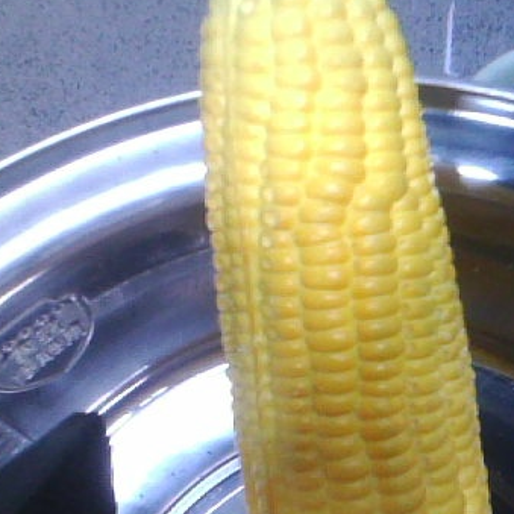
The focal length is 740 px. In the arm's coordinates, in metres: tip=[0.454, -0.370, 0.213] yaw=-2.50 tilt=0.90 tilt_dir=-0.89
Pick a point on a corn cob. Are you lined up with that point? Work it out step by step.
Corn cob: at (346, 349)
Going straight down, the gripper lands at: (348, 452)
Gap right in the image ≈ 0.000 m
Gap up in the image ≈ 0.012 m
Image right, in the arm's axes = (cos(yaw), sin(yaw)) = (cos(-2.50), sin(-2.50)) = (-0.801, -0.598)
Image up, in the arm's axes = (-sin(yaw), cos(yaw)) = (0.598, -0.801)
Move = gap right × image right + gap up × image up = 0.000 × (-0.801, -0.598) + 0.012 × (0.598, -0.801) = (0.007, -0.010) m
Goal = tip + move = (0.454, -0.370) + (0.007, -0.010) = (0.461, -0.380) m
Distance to move = √(0.007² + (-0.010)²) = 0.012 m
Lined up (within 0.02 m)? 0.012 < 0.02, so yes
